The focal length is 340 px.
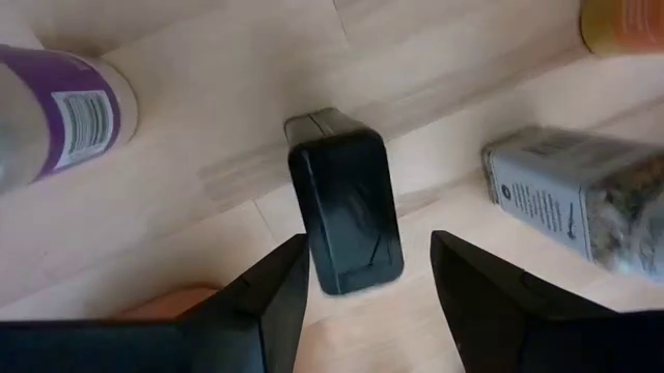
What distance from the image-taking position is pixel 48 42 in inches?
5.83

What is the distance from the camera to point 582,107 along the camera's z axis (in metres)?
0.196

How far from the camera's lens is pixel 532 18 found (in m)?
0.176

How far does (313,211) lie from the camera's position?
4.23 inches

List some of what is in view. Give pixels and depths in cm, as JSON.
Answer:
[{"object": "black tin", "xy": [346, 211], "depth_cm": 10.9}]

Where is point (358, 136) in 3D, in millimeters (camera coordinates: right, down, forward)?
(8, -16, 104)

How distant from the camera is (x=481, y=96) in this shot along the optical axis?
7.30 inches

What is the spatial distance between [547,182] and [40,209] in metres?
0.246

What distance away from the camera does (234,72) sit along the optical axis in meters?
0.163

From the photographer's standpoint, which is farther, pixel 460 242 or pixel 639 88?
pixel 639 88

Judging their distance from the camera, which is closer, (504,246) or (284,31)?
(284,31)

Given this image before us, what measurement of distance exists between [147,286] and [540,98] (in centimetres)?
25.0

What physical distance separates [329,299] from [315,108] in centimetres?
11.9

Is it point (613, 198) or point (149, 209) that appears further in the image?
point (149, 209)

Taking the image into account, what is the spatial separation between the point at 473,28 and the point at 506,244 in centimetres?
13.5

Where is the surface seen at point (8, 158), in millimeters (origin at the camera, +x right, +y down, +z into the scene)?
(-89, -8, 91)

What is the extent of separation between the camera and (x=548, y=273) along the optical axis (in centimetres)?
23.2

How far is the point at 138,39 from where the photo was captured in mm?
153
